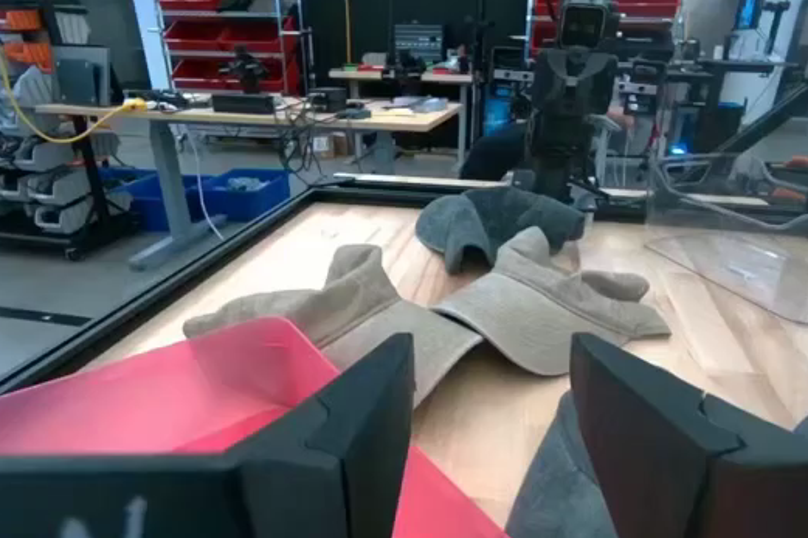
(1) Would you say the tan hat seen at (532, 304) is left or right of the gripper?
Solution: Right.
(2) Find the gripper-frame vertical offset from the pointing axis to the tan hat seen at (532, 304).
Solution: Down by 111 millimetres.
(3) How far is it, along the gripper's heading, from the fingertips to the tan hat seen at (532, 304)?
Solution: 283 millimetres.
